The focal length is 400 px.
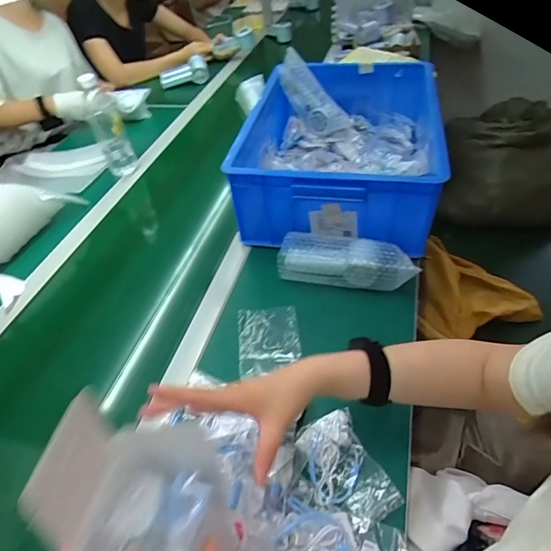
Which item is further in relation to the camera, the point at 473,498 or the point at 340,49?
the point at 340,49

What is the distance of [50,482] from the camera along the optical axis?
0.764 ft

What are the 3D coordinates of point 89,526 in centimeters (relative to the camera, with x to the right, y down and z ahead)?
(-11.2, 15.0, 23.9)

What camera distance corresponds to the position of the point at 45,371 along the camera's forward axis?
1.103 m

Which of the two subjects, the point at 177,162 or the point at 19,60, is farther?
the point at 177,162

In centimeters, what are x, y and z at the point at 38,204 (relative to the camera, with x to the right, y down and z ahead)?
(-46.5, -13.9, 78.6)

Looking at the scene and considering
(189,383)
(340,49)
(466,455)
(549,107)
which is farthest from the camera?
(549,107)

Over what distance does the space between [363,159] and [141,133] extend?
0.713 meters

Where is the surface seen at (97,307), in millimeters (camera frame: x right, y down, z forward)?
(-522, 95, 1174)

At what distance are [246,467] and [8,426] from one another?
0.882 metres

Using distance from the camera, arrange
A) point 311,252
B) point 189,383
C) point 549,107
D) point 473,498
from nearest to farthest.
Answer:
point 473,498
point 189,383
point 311,252
point 549,107

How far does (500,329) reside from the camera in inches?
53.26

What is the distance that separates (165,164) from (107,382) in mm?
816

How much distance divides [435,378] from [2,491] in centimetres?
77.3

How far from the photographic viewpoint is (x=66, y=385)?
113.0 cm

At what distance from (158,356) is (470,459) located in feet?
2.656

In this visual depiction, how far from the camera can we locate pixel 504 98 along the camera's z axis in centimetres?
157.6

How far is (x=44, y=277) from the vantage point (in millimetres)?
749

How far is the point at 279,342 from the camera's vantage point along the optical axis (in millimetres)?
600

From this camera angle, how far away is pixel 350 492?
1.452ft

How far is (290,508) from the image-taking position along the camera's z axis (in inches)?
16.61

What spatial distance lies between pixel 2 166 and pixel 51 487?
53.36 inches

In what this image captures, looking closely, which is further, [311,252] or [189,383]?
[311,252]
